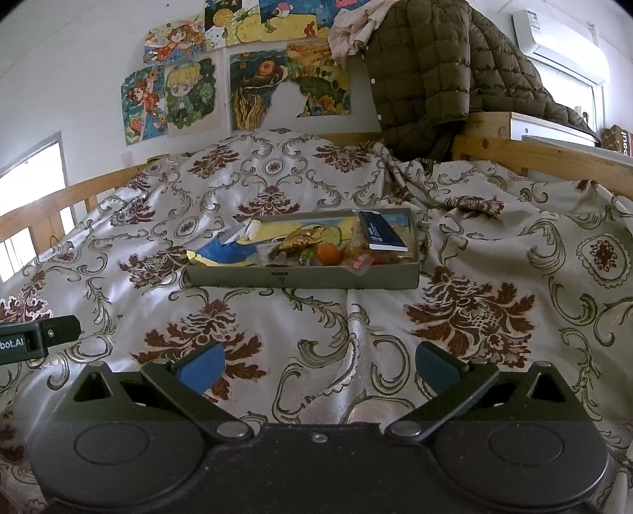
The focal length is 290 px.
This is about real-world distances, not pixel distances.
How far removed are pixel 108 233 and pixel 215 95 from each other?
895 mm

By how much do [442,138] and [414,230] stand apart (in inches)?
18.34

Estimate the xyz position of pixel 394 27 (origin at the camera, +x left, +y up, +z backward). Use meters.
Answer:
(-0.243, 0.812, -0.700)

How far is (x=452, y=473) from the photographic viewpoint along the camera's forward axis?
0.131 ft

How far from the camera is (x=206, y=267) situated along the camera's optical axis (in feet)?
1.408

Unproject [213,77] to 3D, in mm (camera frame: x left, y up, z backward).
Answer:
(481, 875, -1048)

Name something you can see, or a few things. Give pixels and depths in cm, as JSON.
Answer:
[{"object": "gold wrapper", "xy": [302, 237], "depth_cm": 44.2}, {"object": "dark blue flat box", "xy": [382, 236], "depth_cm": 35.8}, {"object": "olive quilted jacket", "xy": [431, 74], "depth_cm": 66.6}, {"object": "red packet", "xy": [360, 263], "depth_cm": 34.8}, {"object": "orange fruit", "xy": [329, 253], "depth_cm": 39.3}, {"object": "bedspread", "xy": [475, 308], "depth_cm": 30.0}]

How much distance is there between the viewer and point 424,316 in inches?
12.53

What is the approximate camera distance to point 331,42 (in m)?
0.977

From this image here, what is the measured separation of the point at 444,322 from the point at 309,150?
71.0cm

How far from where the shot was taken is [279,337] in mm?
325

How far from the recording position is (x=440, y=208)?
0.603 meters

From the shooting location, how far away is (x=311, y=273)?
0.389 metres

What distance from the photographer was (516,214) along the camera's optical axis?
35.4cm

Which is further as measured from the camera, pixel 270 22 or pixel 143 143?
pixel 143 143

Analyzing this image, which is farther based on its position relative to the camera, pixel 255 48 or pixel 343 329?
pixel 255 48

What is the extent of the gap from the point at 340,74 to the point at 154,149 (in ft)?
3.037

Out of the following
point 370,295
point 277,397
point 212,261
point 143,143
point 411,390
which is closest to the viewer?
point 411,390
